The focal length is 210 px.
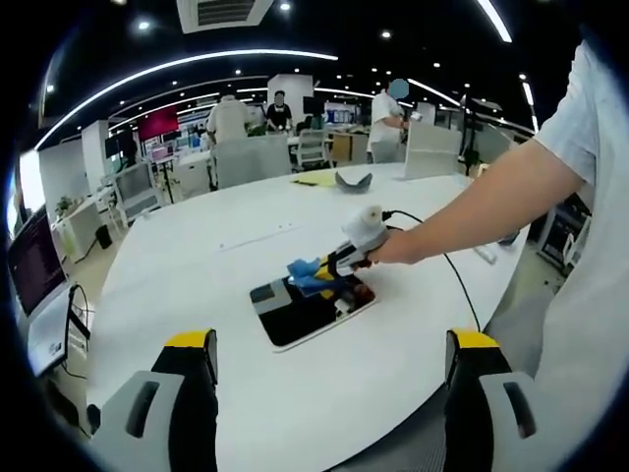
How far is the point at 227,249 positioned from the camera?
56.1cm

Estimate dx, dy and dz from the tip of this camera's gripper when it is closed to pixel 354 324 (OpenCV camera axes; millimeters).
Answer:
(53, 103, 244)

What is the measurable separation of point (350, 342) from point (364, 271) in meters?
0.195

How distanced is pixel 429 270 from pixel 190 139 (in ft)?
22.139

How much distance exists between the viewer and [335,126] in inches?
204.32

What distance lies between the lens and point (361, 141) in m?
4.442

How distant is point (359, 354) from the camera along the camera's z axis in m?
0.314

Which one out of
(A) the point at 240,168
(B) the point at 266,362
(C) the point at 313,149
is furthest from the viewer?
(C) the point at 313,149

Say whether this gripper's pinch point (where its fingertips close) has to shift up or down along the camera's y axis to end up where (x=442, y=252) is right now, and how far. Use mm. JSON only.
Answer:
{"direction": "up", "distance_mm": 33}

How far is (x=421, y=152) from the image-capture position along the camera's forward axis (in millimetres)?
1132

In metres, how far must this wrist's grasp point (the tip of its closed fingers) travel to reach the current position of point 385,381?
0.244

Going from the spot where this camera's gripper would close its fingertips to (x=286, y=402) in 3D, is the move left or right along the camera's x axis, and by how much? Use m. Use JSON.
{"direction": "left", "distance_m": 0.058}

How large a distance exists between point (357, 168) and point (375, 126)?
1.646 feet

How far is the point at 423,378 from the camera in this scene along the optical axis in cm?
26.5

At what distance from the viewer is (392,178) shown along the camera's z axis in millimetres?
1199

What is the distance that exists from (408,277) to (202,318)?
0.472m

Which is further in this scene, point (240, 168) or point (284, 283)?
point (240, 168)

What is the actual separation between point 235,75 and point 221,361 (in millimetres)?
6360

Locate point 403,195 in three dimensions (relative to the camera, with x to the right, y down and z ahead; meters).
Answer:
(0.366, -0.224, 0.944)

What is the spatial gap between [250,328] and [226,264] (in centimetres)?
22.3

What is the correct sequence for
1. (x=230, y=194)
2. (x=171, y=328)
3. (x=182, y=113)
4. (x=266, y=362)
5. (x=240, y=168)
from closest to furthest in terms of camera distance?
(x=266, y=362)
(x=171, y=328)
(x=230, y=194)
(x=240, y=168)
(x=182, y=113)

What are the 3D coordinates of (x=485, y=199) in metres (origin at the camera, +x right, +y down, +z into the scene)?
(0.211, -0.057, 0.217)

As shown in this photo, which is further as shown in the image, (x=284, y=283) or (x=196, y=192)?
(x=196, y=192)

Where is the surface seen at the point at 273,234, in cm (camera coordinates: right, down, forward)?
(-16.6, -2.2, 63.1)

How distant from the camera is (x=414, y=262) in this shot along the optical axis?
35.4 centimetres

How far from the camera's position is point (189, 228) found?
666mm

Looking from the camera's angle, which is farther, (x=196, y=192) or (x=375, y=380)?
(x=196, y=192)
